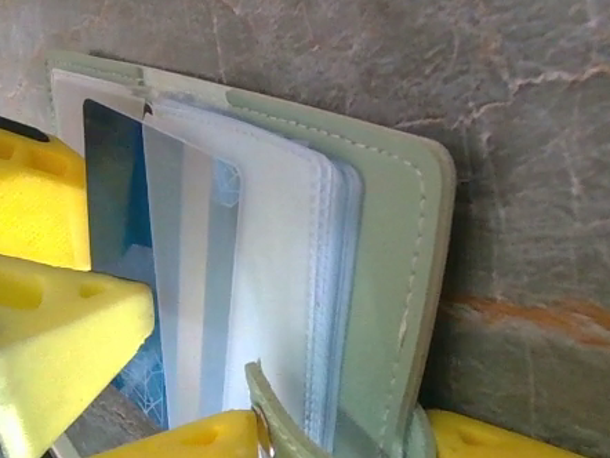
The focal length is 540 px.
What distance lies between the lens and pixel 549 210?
6.9 cm

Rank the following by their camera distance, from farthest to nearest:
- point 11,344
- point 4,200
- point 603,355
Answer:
point 4,200 > point 11,344 > point 603,355

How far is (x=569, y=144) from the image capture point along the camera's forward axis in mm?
65

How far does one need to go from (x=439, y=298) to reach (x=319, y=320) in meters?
0.021

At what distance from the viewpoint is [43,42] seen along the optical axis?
200mm

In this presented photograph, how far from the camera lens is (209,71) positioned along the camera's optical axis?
0.123 meters

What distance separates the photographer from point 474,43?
0.238ft

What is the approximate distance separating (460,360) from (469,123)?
1.48 inches

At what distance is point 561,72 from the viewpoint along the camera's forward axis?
0.212ft

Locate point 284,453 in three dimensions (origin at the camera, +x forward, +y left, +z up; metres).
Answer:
(0.087, 0.003, -0.036)

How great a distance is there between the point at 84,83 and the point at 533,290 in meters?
0.145

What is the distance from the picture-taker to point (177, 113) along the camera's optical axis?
0.123 meters

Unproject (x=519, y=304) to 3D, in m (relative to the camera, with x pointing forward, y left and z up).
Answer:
(0.075, -0.031, -0.011)

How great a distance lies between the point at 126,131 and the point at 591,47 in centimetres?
11.0

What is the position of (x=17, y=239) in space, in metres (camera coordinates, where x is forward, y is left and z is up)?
(0.147, 0.076, -0.003)

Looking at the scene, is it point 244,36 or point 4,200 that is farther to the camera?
point 4,200

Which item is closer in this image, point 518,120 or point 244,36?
point 518,120

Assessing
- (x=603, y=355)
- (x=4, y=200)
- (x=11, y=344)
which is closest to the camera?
(x=603, y=355)

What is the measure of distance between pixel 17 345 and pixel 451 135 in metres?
0.080

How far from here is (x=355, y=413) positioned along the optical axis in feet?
0.303

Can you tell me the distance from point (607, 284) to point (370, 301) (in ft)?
0.115

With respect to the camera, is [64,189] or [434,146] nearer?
[434,146]

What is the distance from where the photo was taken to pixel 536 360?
75mm
